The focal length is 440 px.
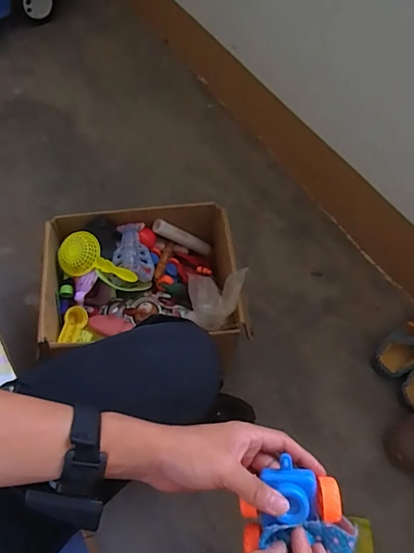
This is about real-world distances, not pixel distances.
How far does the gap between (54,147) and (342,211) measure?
32.81 inches

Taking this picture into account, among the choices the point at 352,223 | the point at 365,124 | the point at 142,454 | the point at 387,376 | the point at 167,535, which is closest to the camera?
the point at 142,454

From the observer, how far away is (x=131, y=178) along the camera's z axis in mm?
1179

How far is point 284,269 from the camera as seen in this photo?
3.548 ft

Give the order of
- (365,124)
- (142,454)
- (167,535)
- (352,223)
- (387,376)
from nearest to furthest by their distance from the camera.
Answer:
(142,454) → (167,535) → (387,376) → (365,124) → (352,223)

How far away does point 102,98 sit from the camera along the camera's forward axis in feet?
4.049

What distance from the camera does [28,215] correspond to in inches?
42.29

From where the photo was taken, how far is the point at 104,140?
3.861ft

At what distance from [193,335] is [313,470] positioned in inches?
6.84

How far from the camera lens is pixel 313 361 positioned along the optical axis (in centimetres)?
95.3

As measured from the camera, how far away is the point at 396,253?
4.202 ft

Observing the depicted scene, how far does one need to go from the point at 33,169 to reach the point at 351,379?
948mm

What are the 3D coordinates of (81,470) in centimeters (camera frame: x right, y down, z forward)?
(-10.5, 16.2, 34.7)

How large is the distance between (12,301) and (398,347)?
86.4cm

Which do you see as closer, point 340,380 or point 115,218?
point 115,218

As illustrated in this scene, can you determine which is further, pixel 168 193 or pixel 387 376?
pixel 168 193

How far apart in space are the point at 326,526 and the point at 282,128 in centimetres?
104.1

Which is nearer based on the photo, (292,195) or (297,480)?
(297,480)

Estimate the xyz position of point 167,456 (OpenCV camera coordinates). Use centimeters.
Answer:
(-3.4, 15.0, 35.9)

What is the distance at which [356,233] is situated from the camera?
1329 millimetres

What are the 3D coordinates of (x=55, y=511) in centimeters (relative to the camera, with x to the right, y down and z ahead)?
(-13.4, 20.7, 36.4)

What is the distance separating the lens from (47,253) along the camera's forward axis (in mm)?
801

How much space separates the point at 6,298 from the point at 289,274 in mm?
687
